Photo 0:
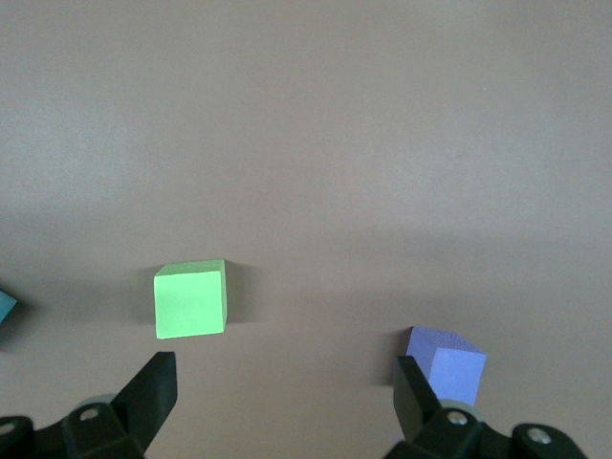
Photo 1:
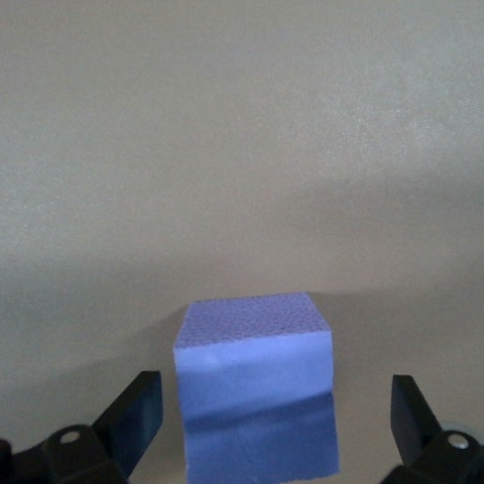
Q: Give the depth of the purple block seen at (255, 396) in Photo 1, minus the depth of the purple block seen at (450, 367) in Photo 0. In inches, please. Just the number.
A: -9.5
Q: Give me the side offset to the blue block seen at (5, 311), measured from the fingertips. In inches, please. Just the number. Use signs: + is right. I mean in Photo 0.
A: -11.2
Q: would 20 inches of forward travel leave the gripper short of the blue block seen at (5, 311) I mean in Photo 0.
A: no
